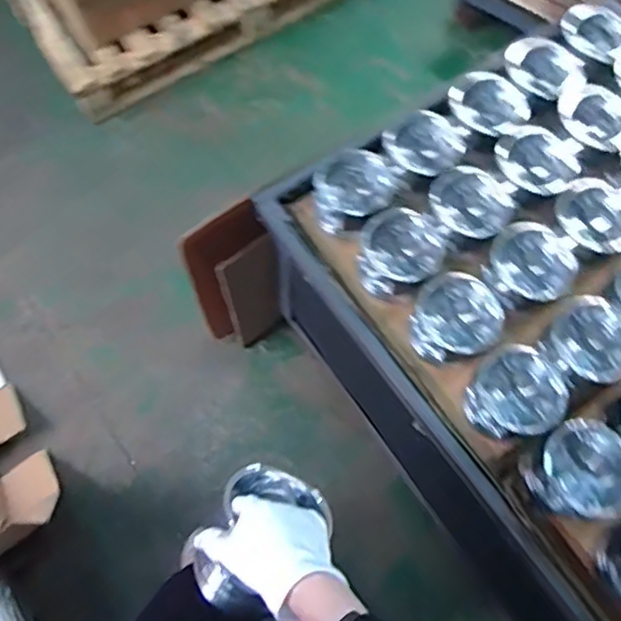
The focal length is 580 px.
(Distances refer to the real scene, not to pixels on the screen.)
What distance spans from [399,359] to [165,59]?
4.456 ft

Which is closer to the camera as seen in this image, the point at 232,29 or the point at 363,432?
the point at 363,432

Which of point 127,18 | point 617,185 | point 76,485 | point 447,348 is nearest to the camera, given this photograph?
point 447,348

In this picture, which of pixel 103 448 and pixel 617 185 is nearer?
pixel 617 185

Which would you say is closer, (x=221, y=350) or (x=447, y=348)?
(x=447, y=348)

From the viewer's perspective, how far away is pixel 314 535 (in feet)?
1.736

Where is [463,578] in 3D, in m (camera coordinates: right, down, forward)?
(0.356, 0.622, 1.353)

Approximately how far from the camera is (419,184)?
918mm

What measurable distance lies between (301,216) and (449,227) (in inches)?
9.61

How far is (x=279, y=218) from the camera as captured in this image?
901 mm

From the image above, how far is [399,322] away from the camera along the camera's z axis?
35.51 inches

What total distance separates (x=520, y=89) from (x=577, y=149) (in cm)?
13.6

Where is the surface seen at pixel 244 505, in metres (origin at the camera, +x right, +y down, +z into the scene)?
(-0.061, 0.181, 0.540)

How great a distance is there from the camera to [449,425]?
873mm

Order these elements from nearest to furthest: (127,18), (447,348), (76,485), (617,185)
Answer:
(447,348), (617,185), (76,485), (127,18)

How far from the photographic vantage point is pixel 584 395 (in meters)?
0.816

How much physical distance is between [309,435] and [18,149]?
127.4 cm

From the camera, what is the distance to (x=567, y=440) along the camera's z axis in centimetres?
75.1

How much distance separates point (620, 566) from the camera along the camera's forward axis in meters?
0.704

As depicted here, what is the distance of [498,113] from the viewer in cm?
93.4

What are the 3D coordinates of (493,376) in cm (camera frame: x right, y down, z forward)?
(26.2, 9.4, 83.4)

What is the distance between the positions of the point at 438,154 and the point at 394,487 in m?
0.881

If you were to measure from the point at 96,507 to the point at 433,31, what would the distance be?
5.748 ft
